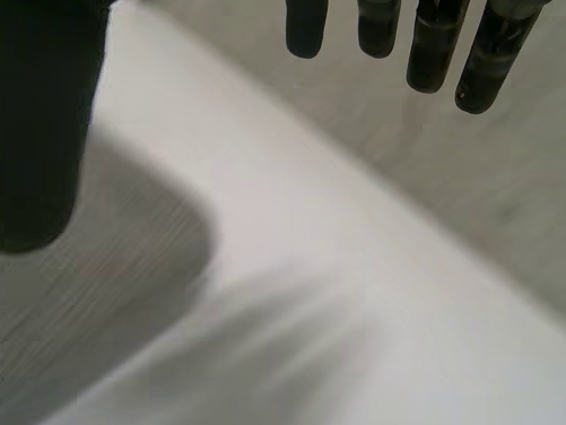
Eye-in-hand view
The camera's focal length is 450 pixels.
Prompt: Need to know if the spot at pixel x=180, y=9 is further from the camera than the spot at pixel x=527, y=93.
Response: Yes.

Prompt: Find the distance between the spot at pixel x=241, y=109 and the spot at pixel x=180, y=9. I need it in mm. Just the number.
Response: 341

Prompt: From the camera, how far is the spot at pixel x=388, y=133, in mm? Just the number.
Response: 659

Prompt: Tell me the distance from the camera to the spot at pixel x=221, y=45. I need it in mm. Just the number.
Response: 810

